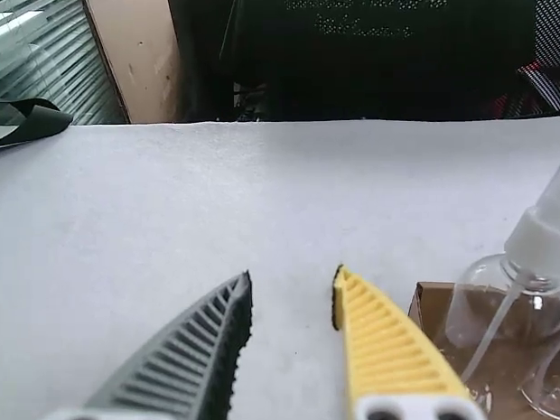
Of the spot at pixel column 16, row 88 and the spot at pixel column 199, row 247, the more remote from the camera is the spot at pixel column 16, row 88.
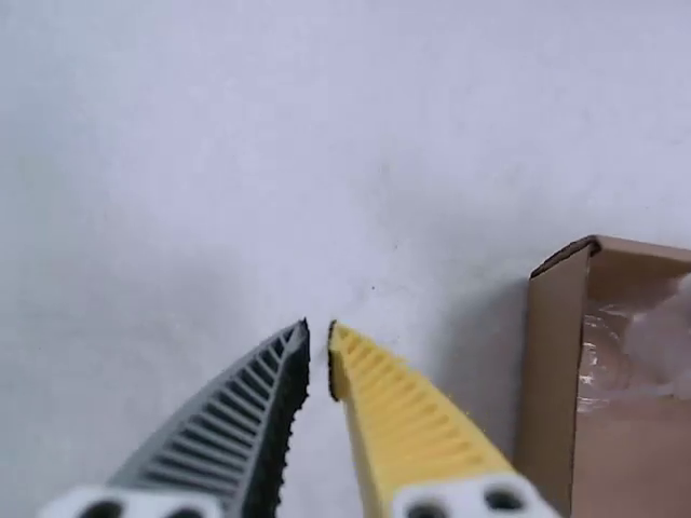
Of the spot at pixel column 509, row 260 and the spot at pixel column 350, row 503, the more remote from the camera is the spot at pixel column 509, row 260.
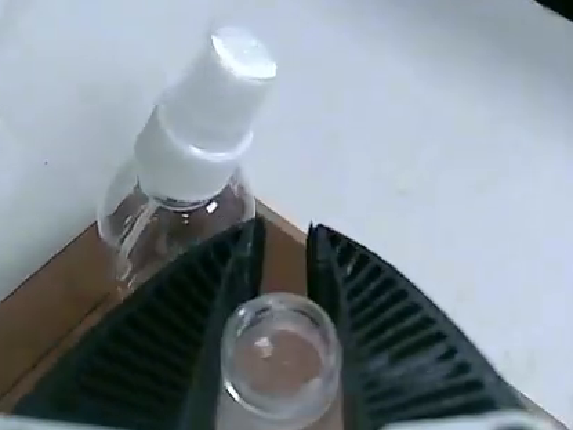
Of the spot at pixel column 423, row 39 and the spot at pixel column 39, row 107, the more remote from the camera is the spot at pixel column 423, row 39.
